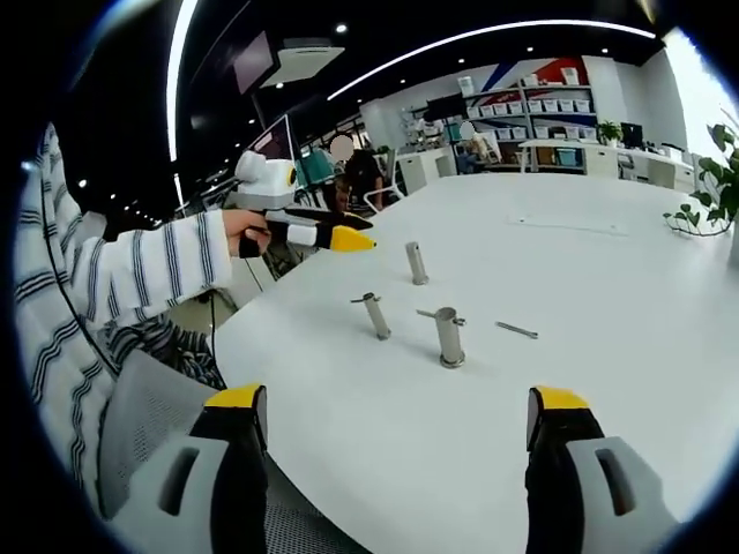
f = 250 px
From the front-middle pin seen at x=447, y=335, how far is the loose cotter pin seen at x=516, y=330?
A: 9.4 centimetres
B: 20.1 centimetres
A
The front-middle pin seen at x=447, y=335 and the spot at x=486, y=150: which of them is farther from the lens?
A: the spot at x=486, y=150
B: the front-middle pin seen at x=447, y=335
A
Of the spot at x=258, y=174 and the spot at x=450, y=97, which one is farther from the camera?
A: the spot at x=258, y=174
B: the spot at x=450, y=97
B
Tell me if the spot at x=374, y=166 is nearer to the camera than 460 centimetres.
A: Yes
B: No
A
What's the depth to the loose cotter pin seen at x=516, y=330?
A: 40.6 centimetres
B: 23.9 centimetres
C: 116.7 centimetres
D: 68.8 centimetres
B
For this image, determine the depth of the spot at x=366, y=296.
A: 69.1 centimetres
B: 16.9 centimetres
C: 27.0 centimetres
D: 43.2 centimetres
C
